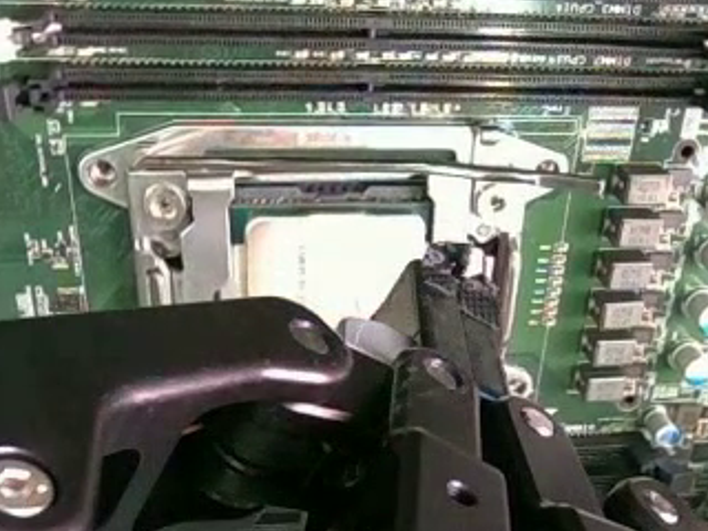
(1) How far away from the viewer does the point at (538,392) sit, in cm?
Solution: That's 21.9cm.
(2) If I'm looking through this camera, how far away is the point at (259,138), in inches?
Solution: I'd estimate 7.2in.
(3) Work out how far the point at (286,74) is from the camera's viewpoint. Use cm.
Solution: The point at (286,74) sits about 17.6cm away.
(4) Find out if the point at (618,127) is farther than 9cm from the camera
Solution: yep
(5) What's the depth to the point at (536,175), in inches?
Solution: Close to 7.5in.
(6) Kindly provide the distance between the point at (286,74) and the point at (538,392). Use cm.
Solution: About 10.1cm.
